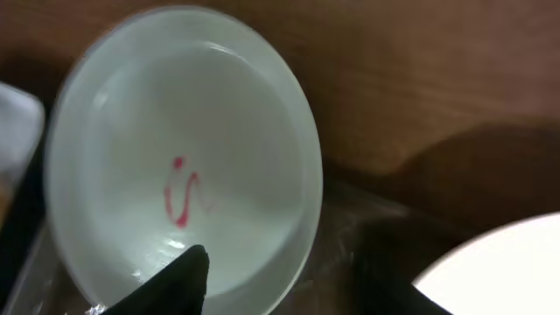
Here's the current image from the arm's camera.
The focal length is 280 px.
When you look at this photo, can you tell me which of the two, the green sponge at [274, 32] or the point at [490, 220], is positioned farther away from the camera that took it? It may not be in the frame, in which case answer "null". null
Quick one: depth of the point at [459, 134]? I'd say 15.1 cm.
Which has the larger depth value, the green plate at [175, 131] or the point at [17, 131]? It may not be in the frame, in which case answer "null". The point at [17, 131], I'd say.
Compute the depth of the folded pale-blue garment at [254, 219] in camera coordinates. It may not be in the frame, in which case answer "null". null
